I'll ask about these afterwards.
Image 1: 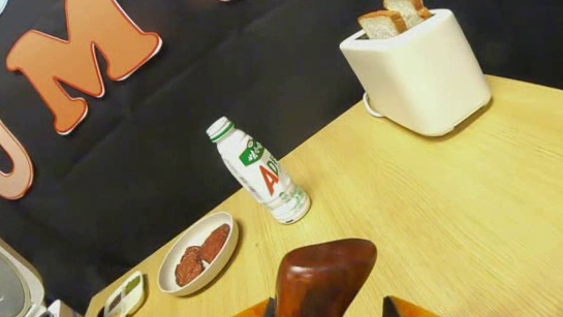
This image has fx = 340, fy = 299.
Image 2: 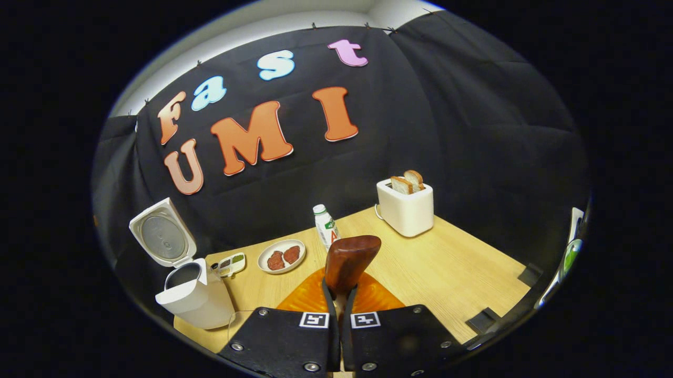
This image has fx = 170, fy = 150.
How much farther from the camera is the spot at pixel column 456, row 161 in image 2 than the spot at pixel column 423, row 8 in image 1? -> 40.2cm
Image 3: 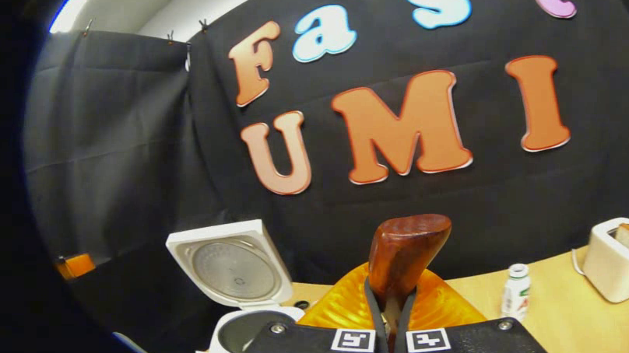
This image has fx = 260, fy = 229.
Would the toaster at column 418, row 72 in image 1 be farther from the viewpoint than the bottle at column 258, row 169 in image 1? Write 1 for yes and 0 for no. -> 0
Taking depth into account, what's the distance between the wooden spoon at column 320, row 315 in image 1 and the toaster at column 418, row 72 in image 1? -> about 31.8cm
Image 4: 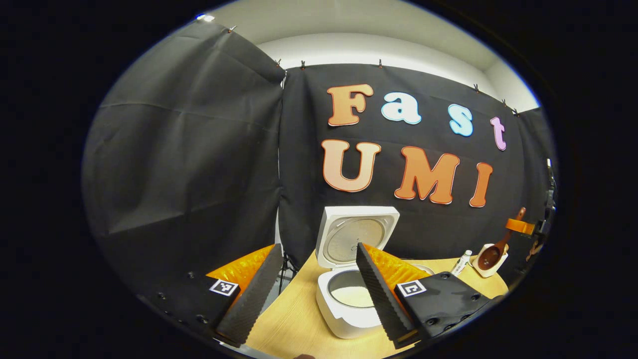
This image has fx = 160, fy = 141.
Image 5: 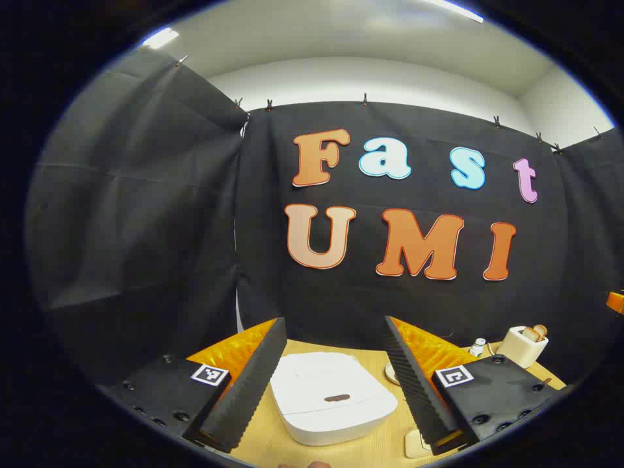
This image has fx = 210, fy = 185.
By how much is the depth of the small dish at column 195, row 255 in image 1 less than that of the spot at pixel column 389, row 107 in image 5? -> 21.8cm
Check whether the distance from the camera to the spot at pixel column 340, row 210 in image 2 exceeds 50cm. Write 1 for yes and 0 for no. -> 1
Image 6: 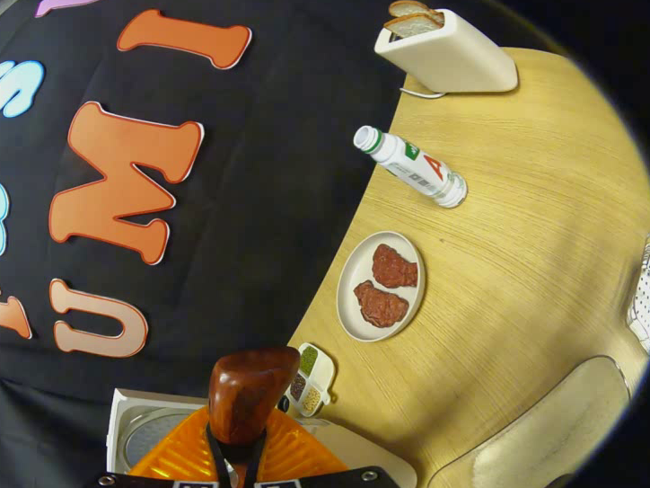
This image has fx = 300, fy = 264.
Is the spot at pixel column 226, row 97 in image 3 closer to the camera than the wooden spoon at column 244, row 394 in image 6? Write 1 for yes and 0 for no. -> 0
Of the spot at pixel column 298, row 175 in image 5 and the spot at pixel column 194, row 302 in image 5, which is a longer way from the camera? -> the spot at pixel column 298, row 175 in image 5
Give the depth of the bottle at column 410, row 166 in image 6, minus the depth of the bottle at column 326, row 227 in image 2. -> -12.0cm
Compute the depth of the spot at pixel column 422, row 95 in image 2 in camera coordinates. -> about 71.8cm
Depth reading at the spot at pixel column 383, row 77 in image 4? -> about 71.4cm
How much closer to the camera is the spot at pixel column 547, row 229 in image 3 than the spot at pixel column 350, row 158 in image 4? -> 37.3cm
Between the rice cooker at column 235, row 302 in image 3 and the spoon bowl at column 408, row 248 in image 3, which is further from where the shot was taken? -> the rice cooker
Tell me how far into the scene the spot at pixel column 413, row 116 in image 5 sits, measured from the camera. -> about 73.4cm
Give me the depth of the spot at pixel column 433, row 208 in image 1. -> about 30.3cm
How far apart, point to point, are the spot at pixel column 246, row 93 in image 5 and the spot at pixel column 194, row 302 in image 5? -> about 141.0cm
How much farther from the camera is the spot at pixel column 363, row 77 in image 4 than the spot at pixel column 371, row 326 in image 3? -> 67.6cm
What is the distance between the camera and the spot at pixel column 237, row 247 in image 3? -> about 48.2cm
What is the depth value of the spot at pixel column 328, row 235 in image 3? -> about 87.6cm
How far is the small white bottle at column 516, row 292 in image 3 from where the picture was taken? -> about 29.0cm
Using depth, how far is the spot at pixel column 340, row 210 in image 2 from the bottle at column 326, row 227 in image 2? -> about 36.0cm
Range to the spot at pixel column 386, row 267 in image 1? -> about 28.1cm
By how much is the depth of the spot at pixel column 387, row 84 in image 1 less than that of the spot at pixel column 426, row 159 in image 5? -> 33.4cm
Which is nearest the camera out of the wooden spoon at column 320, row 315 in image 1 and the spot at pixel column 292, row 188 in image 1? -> the wooden spoon at column 320, row 315 in image 1
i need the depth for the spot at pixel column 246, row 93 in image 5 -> about 104.1cm
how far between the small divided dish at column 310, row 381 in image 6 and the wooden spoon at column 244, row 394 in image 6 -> about 58.4cm
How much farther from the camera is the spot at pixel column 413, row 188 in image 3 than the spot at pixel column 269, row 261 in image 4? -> 55.2cm
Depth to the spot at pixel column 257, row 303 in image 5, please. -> about 104.2cm
